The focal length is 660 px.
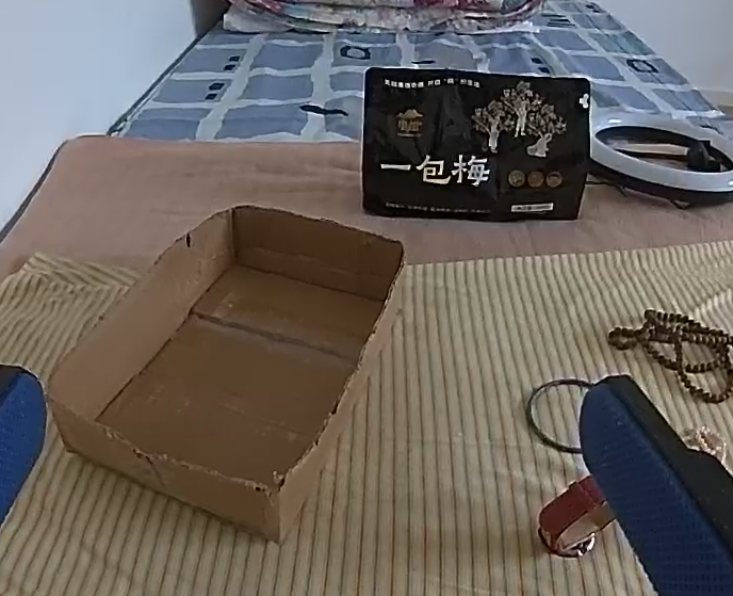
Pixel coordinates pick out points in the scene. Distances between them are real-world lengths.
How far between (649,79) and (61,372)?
1.140 m

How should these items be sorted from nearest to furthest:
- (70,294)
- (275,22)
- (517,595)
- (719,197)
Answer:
(517,595) → (70,294) → (719,197) → (275,22)

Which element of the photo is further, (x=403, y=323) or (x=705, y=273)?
(x=705, y=273)

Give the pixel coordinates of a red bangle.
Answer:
[571,516]

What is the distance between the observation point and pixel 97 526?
1.223 ft

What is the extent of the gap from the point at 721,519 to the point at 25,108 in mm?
769

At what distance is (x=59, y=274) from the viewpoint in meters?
0.565

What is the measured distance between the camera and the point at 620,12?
1714 millimetres

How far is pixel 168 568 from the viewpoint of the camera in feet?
1.171

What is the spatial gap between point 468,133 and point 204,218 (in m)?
0.286

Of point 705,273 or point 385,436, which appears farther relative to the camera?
point 705,273

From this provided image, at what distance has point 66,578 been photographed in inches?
13.42

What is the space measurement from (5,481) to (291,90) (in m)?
0.994

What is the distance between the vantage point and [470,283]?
58.7cm

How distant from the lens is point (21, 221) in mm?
641

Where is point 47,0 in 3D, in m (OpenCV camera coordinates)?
(-0.386, -0.351, 0.668)

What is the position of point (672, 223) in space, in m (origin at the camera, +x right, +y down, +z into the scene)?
(0.341, -0.071, 0.671)

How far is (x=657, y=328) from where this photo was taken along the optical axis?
0.511 m

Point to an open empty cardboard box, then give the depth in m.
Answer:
[230, 361], 0.492 m
